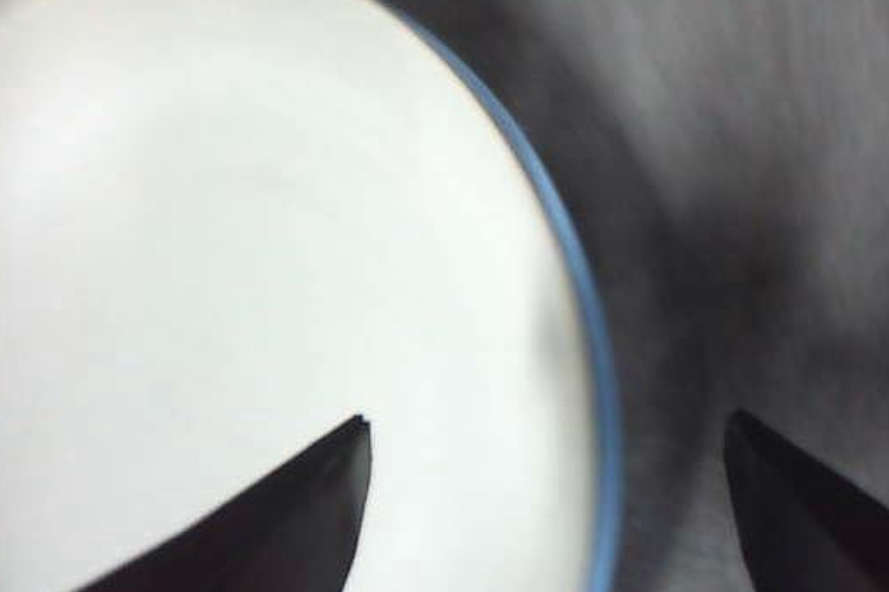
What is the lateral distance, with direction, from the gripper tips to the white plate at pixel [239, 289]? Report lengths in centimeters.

7.5cm left

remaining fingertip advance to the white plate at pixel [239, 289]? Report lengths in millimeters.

71mm

